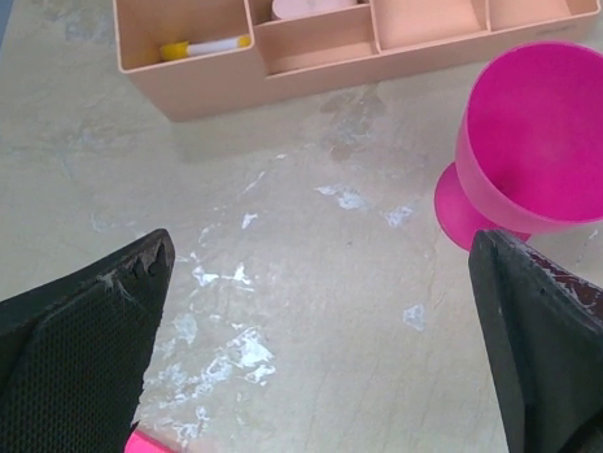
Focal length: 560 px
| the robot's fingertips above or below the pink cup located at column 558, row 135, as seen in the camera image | Below. |
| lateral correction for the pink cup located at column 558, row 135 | Right: 11 cm. |
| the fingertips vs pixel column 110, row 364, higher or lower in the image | Higher. |
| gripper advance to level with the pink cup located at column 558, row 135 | 13 cm. |
